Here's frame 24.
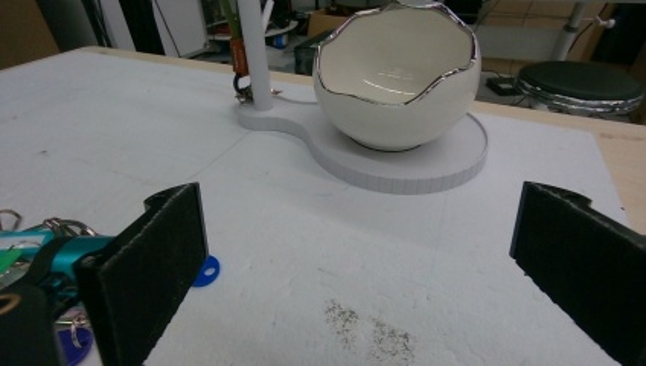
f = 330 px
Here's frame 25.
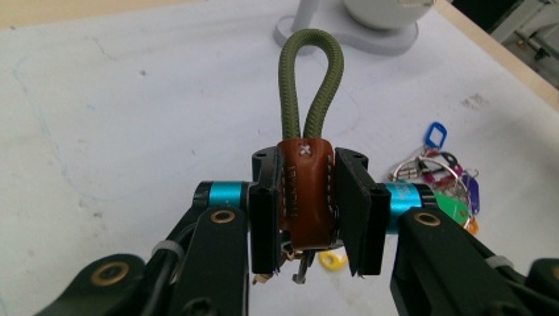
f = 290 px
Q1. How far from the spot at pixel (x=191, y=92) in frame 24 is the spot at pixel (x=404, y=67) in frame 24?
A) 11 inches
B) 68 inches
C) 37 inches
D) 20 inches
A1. A

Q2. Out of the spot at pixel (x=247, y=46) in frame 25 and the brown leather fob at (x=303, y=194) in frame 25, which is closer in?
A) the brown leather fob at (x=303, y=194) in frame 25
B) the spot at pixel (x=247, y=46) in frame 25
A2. A

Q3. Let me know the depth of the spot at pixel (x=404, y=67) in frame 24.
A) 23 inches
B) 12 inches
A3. B

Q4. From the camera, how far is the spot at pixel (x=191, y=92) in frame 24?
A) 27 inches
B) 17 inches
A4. B

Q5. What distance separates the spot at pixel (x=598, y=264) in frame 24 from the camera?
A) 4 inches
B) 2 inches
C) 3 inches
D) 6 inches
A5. C

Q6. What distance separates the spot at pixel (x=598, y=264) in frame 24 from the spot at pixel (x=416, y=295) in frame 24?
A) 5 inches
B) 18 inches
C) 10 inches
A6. A

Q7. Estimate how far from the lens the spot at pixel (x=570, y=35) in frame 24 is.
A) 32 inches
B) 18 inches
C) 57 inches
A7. C

